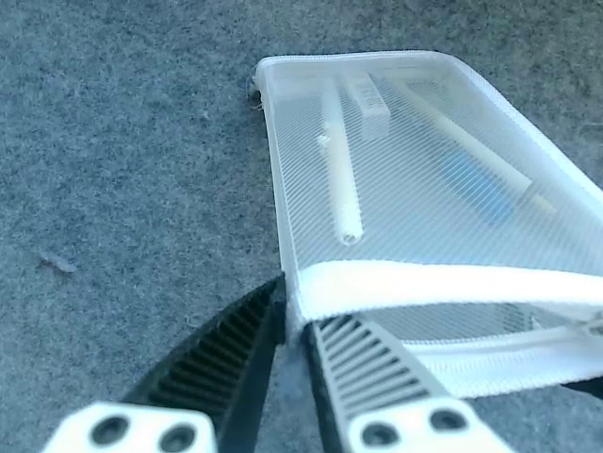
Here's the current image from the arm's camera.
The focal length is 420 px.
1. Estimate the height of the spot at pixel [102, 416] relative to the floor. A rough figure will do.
19 centimeters
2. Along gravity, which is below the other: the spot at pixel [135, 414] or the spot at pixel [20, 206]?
The spot at pixel [20, 206]
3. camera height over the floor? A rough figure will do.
27 centimeters
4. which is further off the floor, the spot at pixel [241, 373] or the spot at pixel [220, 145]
The spot at pixel [241, 373]
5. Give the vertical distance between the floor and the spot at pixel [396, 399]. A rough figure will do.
18 centimeters
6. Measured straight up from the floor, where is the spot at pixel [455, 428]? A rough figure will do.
19 centimeters
